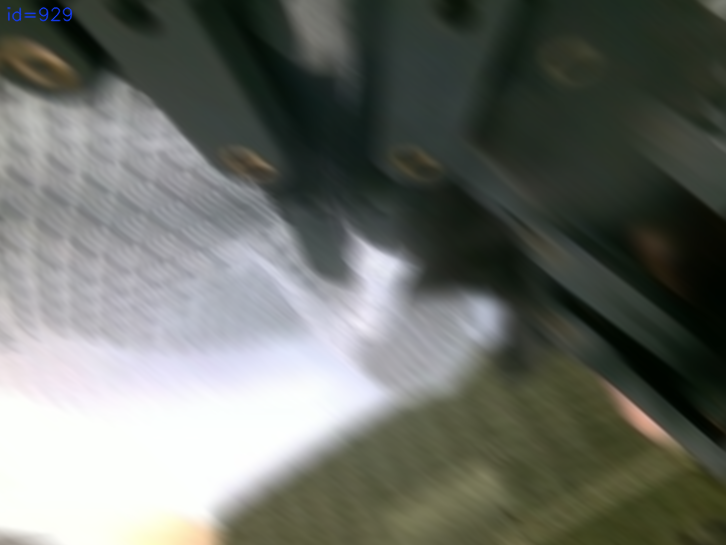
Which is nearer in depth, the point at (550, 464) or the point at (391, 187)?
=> point at (391, 187)
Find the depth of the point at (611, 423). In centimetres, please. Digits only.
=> 27.1
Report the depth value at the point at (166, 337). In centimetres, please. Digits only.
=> 26.9
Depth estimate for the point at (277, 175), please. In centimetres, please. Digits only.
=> 7.7
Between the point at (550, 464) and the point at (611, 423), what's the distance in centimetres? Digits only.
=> 4.3
